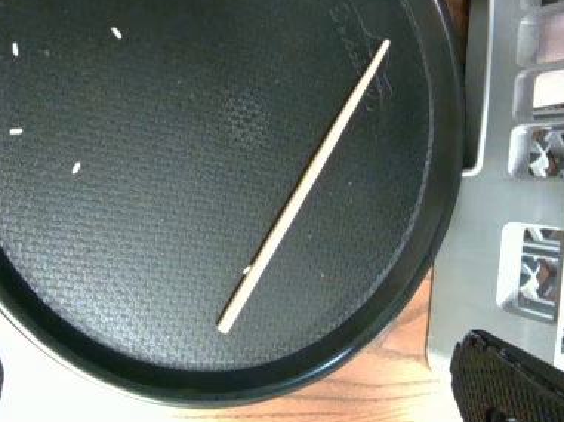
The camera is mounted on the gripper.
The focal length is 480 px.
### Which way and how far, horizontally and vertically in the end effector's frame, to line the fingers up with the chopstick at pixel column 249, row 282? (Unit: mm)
14 right, 124 down

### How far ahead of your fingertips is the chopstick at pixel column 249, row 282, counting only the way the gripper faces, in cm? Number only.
19.0

